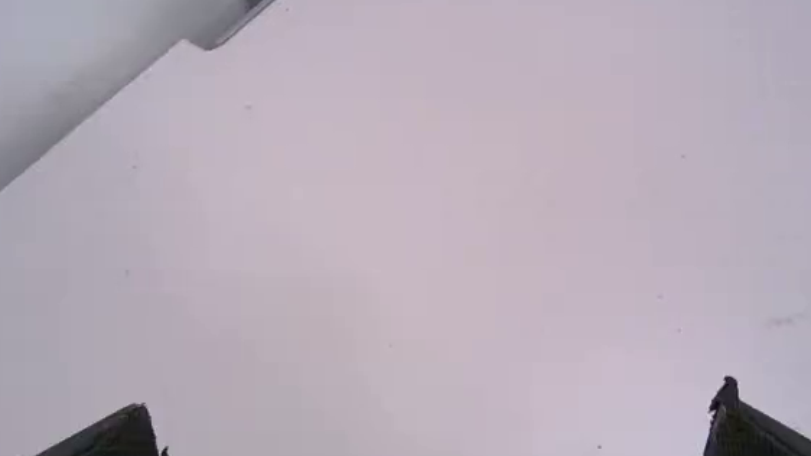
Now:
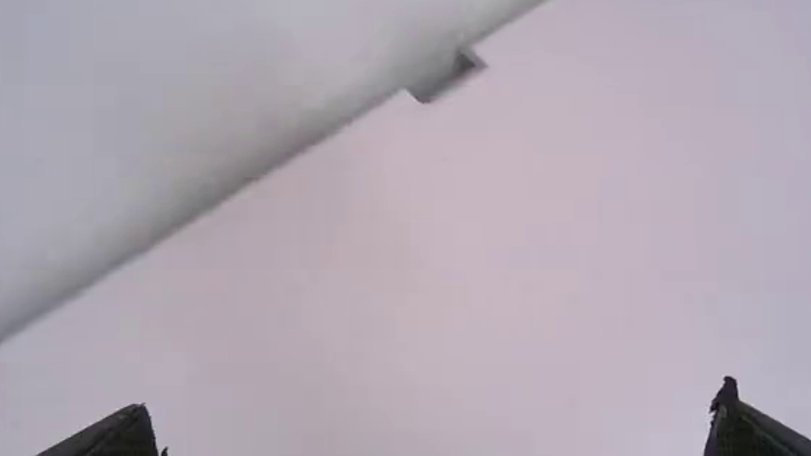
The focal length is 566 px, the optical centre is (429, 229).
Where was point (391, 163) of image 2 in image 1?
[184, 125]
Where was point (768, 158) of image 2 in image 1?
[613, 24]
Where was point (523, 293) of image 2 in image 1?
[386, 234]
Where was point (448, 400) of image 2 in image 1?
[324, 392]
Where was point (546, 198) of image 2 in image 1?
[386, 119]
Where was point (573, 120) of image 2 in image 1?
[395, 29]
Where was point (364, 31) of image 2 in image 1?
out of view
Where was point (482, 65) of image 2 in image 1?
out of view
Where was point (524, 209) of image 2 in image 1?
[363, 138]
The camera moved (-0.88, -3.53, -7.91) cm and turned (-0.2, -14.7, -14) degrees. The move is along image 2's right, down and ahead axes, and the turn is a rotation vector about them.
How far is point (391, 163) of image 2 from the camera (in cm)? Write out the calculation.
In image 1: (184, 125)
Lens distortion: small
Corrected for the turn = (184, 125) rotated by (0.2, 14.7, 14) degrees = (371, 94)
Parallax in y = 94 - 163 = -69 px
Pixels from centre = 94 - 229 = -135 px
Depth = (focal length × move down - pixels from centre × move ahead) / parallax = (566 × (-3.53) - (-135) × (-7.91)) / (-69) = (-1997.98 - 1067.85) / (-69) = -3065.83 / (-69) = 44.4 cm
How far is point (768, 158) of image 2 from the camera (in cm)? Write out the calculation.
In image 1: (613, 24)
Lens distortion: small
Corrected for the turn = (613, 24) rotated by (0.2, 14.7, 14) degrees = (846, 70)
Parallax in y = 70 - 158 = -88 px
Pixels from centre = 70 - 229 = -159 px
Depth = (focal length × move down - pixels from centre × move ahead) / parallax = (566 × (-3.53) - (-159) × (-7.91)) / (-88) = (-1997.98 - 1257.69) / (-88) = -3255.67 / (-88) = 37.0 cm
